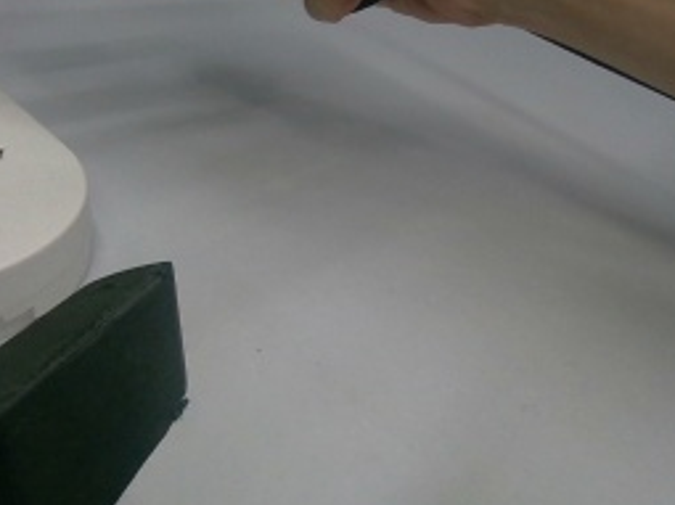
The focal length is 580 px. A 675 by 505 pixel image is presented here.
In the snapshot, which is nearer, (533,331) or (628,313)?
(533,331)

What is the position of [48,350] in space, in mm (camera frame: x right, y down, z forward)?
(-31, 11, 67)

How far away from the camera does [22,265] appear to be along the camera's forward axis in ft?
0.58

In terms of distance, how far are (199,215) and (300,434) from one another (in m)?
0.11

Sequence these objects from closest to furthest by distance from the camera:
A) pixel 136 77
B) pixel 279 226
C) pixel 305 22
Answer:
pixel 279 226 < pixel 136 77 < pixel 305 22

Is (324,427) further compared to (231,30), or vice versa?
(231,30)

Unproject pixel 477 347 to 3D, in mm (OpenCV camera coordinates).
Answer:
(56, 38, 225)

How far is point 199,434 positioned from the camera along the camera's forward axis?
6.95 inches

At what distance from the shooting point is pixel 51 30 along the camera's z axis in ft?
1.17

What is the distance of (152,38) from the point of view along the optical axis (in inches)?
14.79

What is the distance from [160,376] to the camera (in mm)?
83

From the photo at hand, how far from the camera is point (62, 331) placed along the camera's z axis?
0.234ft

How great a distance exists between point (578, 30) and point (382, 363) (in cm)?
17.2

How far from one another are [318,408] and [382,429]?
22mm

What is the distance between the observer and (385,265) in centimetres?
25.3

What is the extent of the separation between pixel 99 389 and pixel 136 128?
0.809ft

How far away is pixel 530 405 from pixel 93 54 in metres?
0.30

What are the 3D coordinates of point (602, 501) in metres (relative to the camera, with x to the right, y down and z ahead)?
(0.087, 0.082, 0.181)

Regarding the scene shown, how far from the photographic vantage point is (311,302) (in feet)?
0.74

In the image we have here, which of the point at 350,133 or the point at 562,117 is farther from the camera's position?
the point at 562,117

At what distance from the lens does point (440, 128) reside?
36.9 cm

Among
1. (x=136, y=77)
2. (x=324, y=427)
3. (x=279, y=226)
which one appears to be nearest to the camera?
(x=324, y=427)

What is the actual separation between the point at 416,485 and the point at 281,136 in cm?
20.4
